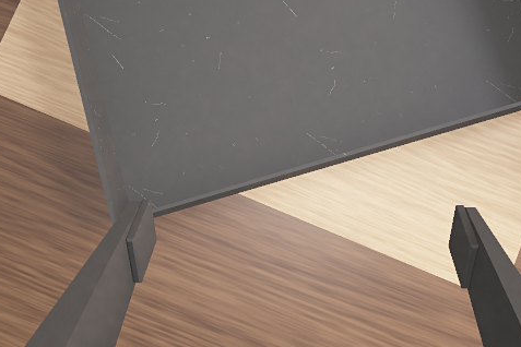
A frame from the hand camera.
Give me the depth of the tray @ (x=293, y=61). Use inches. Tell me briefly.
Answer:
I'd estimate 14.0 inches.
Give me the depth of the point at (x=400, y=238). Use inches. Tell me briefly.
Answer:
I'd estimate 13.5 inches.
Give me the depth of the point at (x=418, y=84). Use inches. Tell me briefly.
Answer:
I'd estimate 13.8 inches.
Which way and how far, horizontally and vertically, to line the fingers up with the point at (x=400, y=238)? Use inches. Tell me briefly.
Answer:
Shift it 2.2 inches right and 5.4 inches down.
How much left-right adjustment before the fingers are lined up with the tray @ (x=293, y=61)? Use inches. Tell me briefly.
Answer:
0.4 inches left, approximately.
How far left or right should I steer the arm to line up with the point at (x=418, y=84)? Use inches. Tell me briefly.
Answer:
It's 2.6 inches right.
